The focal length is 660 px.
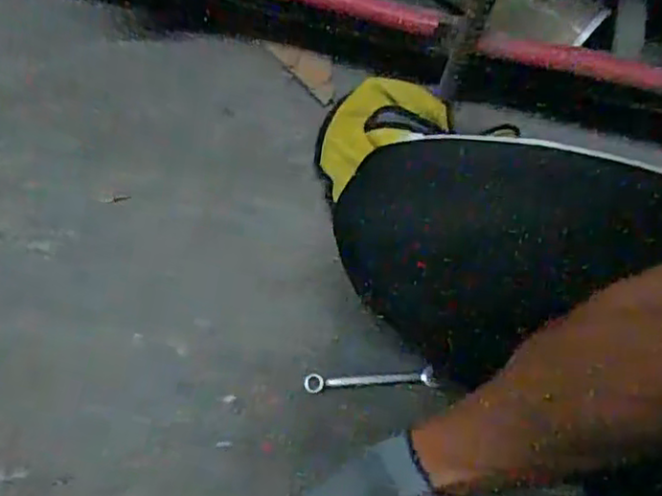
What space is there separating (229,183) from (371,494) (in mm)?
391

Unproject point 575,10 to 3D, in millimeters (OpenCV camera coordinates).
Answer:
(250, -244, 688)

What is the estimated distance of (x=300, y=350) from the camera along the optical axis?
668 mm

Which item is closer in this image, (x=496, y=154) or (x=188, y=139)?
(x=496, y=154)

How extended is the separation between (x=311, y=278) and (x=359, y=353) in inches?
3.62

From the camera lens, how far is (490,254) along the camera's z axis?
0.45 metres

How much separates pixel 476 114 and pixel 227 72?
0.28 meters

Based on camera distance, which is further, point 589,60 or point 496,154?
point 589,60

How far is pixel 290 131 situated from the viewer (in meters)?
0.74

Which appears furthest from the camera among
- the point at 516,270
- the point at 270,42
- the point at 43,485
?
the point at 270,42

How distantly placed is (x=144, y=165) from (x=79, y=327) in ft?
0.61

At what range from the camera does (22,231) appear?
0.69 meters

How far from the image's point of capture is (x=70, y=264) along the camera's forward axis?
687 mm

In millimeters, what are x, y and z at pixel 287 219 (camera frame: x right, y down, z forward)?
(-47, -30, 709)

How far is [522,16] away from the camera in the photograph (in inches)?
27.69

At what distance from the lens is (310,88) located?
0.74 metres

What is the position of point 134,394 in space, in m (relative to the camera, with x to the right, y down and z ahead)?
(-0.195, 0.145, 0.652)

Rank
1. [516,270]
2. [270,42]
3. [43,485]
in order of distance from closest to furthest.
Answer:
[516,270] → [43,485] → [270,42]

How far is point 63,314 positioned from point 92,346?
0.151 ft

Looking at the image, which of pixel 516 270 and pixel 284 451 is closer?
pixel 516 270

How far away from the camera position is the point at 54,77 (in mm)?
727

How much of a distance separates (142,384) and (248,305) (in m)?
0.13

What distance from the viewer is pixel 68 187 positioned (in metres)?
0.71
